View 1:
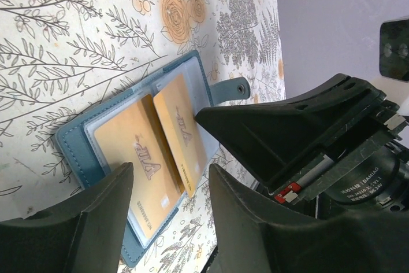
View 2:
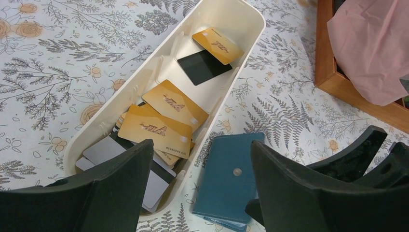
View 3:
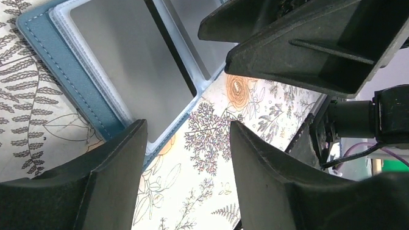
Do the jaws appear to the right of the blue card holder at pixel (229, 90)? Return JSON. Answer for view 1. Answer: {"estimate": false}
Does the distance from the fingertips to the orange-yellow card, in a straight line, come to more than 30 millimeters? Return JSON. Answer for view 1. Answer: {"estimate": true}
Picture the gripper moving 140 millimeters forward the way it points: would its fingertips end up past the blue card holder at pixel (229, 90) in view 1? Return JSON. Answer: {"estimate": true}
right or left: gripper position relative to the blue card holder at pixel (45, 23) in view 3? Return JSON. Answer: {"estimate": "right"}
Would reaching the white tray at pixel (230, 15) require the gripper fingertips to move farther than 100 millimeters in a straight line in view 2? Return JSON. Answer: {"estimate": true}
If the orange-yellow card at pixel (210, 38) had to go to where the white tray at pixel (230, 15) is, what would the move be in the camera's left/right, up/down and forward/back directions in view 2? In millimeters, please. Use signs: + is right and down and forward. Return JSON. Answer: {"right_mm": 34, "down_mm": -36, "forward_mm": -10}
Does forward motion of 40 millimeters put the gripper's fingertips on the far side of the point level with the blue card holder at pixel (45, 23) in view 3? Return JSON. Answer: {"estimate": true}
